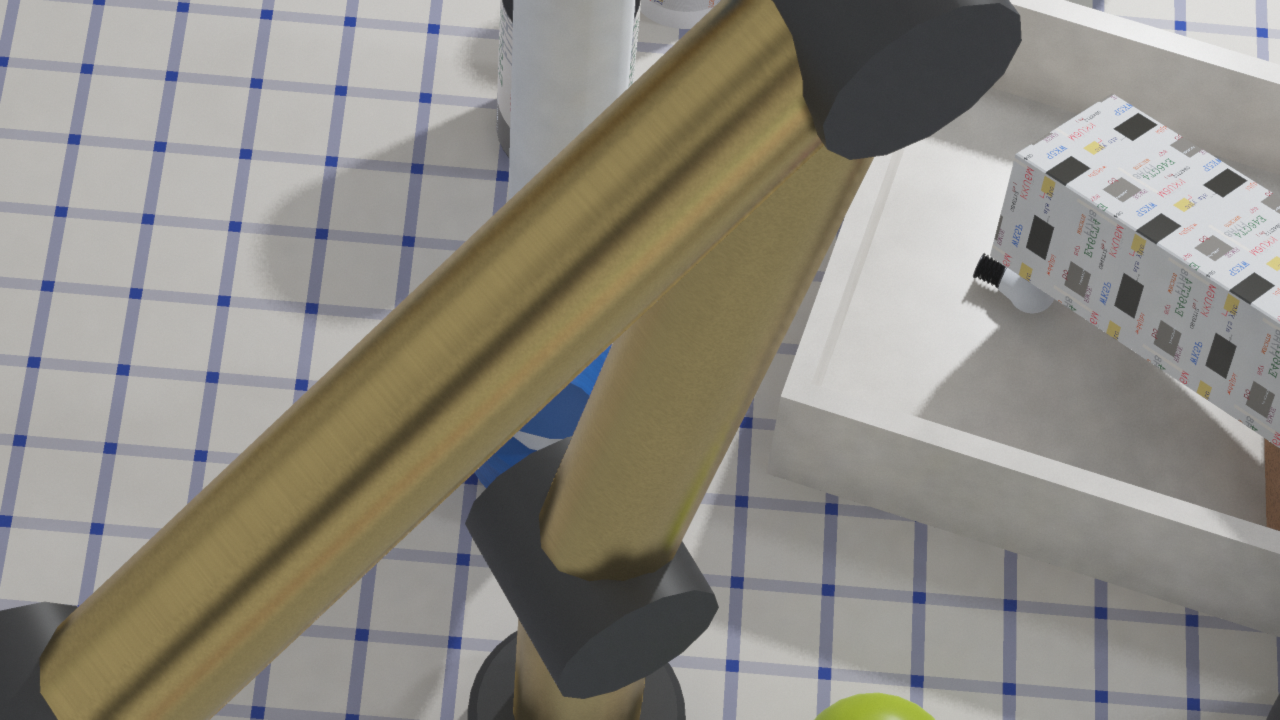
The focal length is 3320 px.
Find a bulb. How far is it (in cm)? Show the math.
Position in the image: (1012, 285)
Edge pixels: (977, 263), (1044, 309)
Size in the image = √((1044 - 977)² + (309 - 263)²) = 81 px
Real size ≈ 4.0 cm
Depth = focal length × real size / size in the image = 3320 × 4.0 / 81 = 164.0 cm
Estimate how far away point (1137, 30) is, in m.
1.619
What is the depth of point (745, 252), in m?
1.134
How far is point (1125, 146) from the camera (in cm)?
154.3
